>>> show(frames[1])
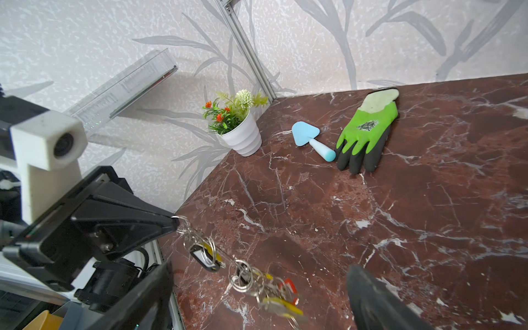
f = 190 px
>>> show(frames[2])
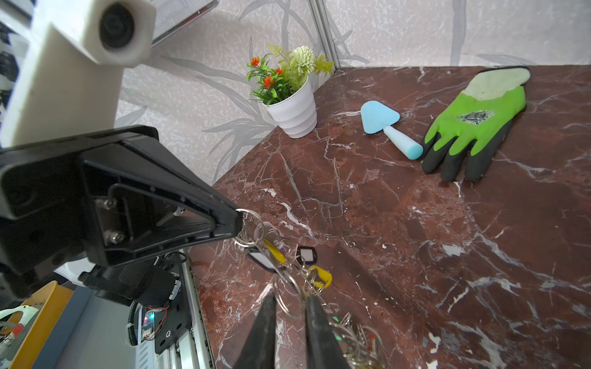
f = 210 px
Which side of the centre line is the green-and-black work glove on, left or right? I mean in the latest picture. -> right
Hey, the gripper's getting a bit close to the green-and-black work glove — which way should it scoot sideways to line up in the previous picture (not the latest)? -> right
